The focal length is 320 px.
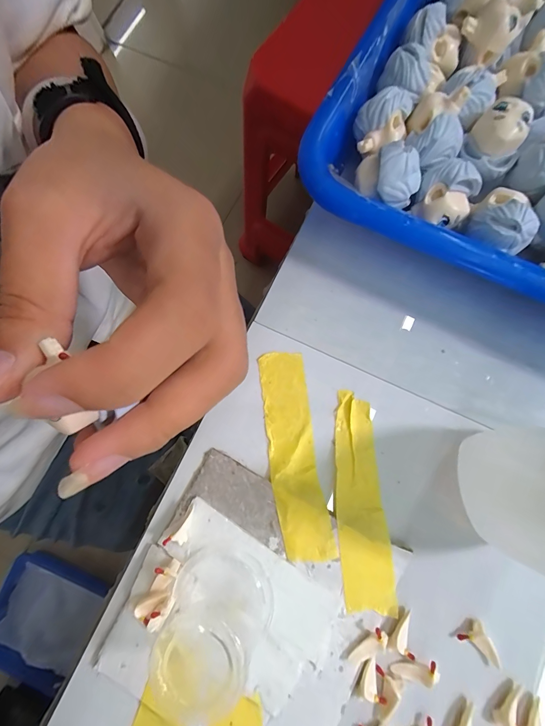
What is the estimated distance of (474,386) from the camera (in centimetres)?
14.0

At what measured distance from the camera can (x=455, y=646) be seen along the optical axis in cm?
12.0

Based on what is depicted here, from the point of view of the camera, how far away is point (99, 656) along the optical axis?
0.400ft

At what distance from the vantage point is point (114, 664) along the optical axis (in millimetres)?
121

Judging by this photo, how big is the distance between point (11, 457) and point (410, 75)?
13.24 inches

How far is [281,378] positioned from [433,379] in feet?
0.224

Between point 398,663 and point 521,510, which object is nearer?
point 521,510

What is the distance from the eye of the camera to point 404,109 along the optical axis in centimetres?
12.8

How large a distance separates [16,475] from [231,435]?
0.717ft

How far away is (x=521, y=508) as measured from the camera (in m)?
0.099

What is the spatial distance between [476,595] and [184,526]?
118mm

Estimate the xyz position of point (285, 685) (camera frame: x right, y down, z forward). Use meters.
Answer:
(0.005, 0.118, 0.116)

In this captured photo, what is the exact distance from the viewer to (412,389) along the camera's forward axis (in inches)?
5.51

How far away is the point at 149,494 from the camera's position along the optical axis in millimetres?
288

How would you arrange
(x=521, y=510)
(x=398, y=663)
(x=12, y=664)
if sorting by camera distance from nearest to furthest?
(x=521, y=510), (x=398, y=663), (x=12, y=664)

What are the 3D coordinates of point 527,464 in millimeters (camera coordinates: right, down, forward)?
(80, 32, 99)

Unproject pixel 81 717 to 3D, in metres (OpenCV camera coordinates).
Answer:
(-0.073, 0.135, 0.120)

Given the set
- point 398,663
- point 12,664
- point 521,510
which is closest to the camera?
point 521,510

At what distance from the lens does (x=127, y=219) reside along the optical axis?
0.095 m

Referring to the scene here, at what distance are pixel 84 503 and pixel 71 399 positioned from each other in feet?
0.853

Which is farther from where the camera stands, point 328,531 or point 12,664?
point 12,664

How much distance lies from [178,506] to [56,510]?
231 mm

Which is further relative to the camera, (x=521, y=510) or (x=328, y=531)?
(x=328, y=531)
